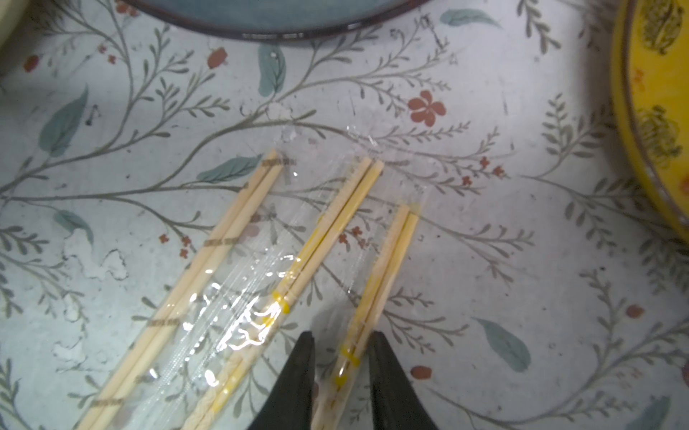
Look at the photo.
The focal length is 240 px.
What's the z-distance of the spot at pixel (381, 95) from the camera (millimeters)? Roughly is fine.
Answer:
101 millimetres
From this vantage point, how far off is the spot at pixel (328, 179) (millimeters)? Roughly is fine.
Answer:
101 millimetres
What's the distance to the spot at pixel (157, 406) from the camera position (millimeters)? Roughly is fine.
Answer:
101 millimetres
Where along the depth axis is the spot at pixel (180, 55), counting from the camera (millimeters)? Roughly is fine.
Answer:
104 millimetres
Q: distance between the spot at pixel (157, 406) and the spot at pixel (527, 267) (millimeters)? Roughly is fine.
Answer:
162 millimetres
Distance between the spot at pixel (57, 36) and the spot at pixel (152, 138) please
Use millimeters. Roughly is fine.
Answer:
62 millimetres
Q: distance between the spot at pixel (328, 179) and the spot at pixel (381, 95) (millimeters)? Roughly is fine.
Answer:
40 millimetres
Along the viewing direction, how far away is the spot at pixel (57, 36) (millimeters)? Roughly is fine.
Answer:
106 millimetres
